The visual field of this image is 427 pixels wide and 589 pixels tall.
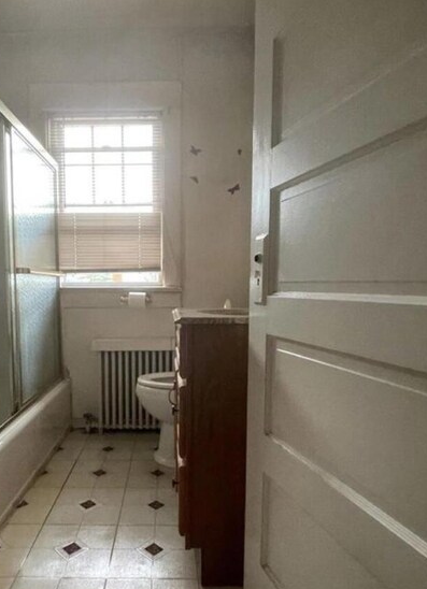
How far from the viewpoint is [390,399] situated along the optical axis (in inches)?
24.6

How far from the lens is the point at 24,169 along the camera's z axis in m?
2.01

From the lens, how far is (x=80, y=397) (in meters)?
2.55

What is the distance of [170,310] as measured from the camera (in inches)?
103

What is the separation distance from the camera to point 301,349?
0.86m

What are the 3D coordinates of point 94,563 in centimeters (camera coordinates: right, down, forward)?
(-43, 96, 128)

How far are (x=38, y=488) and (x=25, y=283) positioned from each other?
104 centimetres

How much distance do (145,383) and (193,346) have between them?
3.08 ft

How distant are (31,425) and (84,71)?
7.18 ft

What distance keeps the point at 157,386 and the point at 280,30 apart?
5.14ft

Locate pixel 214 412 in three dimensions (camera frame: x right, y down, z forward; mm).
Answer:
(-2, 380, 1225)

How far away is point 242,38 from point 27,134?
1.49 meters

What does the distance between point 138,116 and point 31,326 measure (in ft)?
4.99

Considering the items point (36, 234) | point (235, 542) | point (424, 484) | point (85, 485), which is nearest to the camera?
point (424, 484)

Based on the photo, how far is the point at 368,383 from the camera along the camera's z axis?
67 centimetres

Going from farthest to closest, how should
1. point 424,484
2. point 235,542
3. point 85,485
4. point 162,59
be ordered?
point 162,59
point 85,485
point 235,542
point 424,484

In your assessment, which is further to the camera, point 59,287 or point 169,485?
point 59,287

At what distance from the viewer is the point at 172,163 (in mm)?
2592

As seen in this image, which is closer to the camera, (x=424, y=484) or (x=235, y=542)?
(x=424, y=484)

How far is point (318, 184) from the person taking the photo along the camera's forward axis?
82cm

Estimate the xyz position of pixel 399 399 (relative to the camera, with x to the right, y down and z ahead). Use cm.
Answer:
(28, 16, 61)

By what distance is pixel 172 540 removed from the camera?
1449 millimetres
